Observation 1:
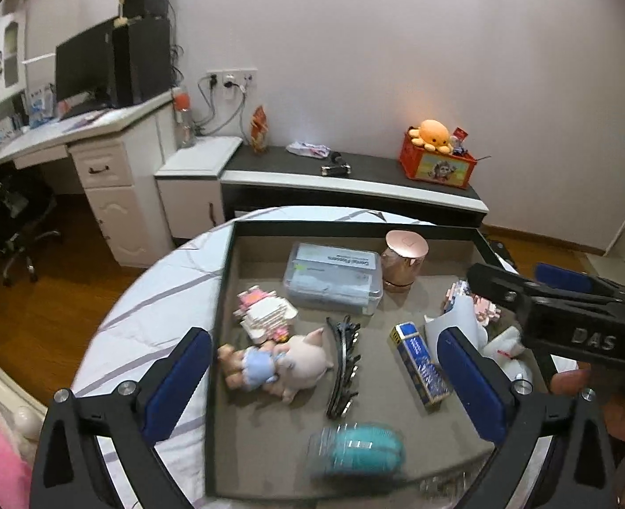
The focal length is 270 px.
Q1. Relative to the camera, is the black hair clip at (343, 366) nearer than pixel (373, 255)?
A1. yes

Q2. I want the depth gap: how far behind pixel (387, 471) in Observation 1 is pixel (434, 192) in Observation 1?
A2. 96.2 cm

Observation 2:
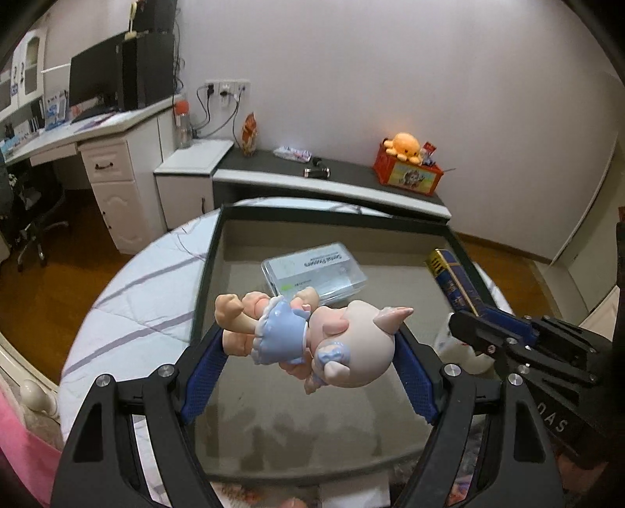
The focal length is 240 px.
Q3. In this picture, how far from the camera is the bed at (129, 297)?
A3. 19.4 cm

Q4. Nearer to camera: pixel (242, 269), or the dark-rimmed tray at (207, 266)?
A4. the dark-rimmed tray at (207, 266)

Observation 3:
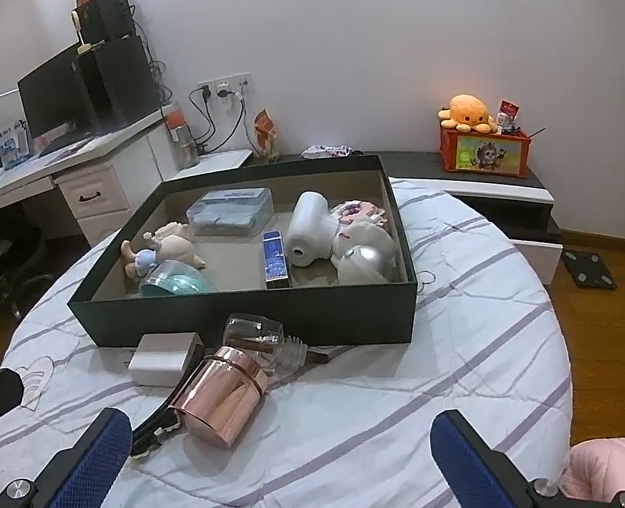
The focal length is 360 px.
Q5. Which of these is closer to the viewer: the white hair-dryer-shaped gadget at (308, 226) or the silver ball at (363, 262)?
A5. the silver ball

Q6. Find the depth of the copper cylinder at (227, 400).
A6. 18.7 cm

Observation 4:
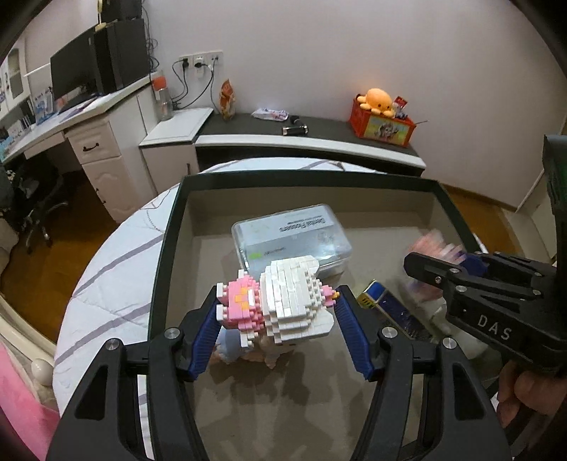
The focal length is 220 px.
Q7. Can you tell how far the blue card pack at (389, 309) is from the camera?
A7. 15.0 cm

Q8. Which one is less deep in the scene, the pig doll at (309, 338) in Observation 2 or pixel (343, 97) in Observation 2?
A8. the pig doll at (309, 338) in Observation 2

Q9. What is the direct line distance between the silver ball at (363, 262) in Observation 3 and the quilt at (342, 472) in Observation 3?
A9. 14.5 cm

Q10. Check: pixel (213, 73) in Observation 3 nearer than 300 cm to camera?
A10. yes

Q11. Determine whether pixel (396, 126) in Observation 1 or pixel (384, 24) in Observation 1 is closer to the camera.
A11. pixel (384, 24) in Observation 1

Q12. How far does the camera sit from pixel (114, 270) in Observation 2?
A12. 96.8 cm

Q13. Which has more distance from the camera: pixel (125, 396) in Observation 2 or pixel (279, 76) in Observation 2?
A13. pixel (279, 76) in Observation 2

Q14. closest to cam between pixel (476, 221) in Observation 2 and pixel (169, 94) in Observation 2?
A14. pixel (169, 94) in Observation 2

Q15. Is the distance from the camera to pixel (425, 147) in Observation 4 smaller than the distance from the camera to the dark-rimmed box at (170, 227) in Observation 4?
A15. no

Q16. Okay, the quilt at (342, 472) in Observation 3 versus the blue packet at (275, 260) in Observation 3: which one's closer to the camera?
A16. the quilt

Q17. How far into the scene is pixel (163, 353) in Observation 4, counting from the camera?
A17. 6.2 cm

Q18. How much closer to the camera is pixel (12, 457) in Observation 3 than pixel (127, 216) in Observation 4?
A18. 85.2 cm

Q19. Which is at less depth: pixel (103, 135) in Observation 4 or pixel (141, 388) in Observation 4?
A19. pixel (141, 388) in Observation 4

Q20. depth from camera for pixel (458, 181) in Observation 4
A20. 139.5 cm

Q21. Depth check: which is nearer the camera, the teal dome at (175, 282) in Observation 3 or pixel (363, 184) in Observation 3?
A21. the teal dome at (175, 282) in Observation 3

